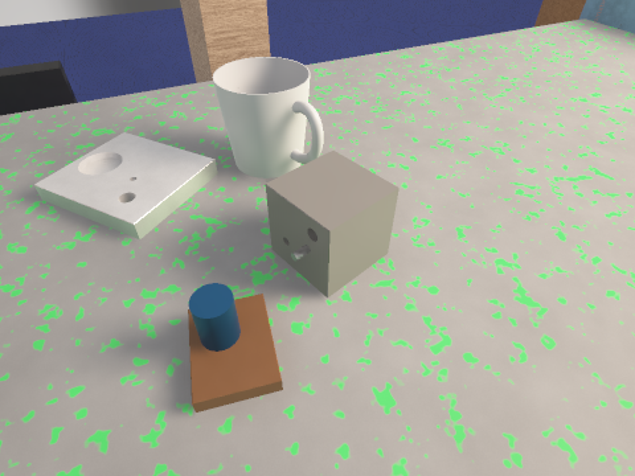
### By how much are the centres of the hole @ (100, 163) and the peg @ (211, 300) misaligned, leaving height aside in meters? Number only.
0.227

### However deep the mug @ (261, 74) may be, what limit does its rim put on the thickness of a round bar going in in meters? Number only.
0.083

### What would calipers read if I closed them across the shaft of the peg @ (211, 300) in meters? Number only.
0.024

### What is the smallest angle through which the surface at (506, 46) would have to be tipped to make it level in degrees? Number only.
0

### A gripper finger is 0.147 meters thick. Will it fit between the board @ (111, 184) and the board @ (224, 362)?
No.

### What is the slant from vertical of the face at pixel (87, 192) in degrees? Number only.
90

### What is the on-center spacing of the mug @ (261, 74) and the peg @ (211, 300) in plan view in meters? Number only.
0.212

